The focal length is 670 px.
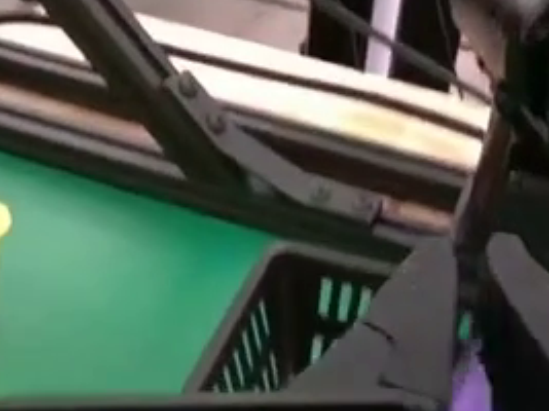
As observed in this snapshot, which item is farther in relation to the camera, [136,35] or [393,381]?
[136,35]

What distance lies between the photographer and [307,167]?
1.134ft

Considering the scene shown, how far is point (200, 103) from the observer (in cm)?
30.5

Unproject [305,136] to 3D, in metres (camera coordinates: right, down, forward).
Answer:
(0.017, -0.036, 0.350)

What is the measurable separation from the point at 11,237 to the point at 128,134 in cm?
7.6

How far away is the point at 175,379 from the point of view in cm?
25.3

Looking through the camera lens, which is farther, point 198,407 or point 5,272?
point 5,272

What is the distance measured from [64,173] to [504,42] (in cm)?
22.3

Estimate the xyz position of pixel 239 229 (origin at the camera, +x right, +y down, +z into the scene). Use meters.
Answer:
(-0.015, 0.010, 0.319)

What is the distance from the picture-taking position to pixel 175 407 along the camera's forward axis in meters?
0.038

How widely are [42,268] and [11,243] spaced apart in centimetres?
2.2

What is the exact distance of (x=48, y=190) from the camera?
1.103ft

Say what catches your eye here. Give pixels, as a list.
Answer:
- small purple figurine (467,409)

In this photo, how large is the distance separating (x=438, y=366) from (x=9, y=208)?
29.3 cm

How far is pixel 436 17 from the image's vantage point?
69.2 cm

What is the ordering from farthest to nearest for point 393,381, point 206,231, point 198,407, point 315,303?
point 206,231, point 315,303, point 393,381, point 198,407

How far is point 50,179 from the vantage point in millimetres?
343

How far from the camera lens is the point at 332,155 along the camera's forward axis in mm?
340
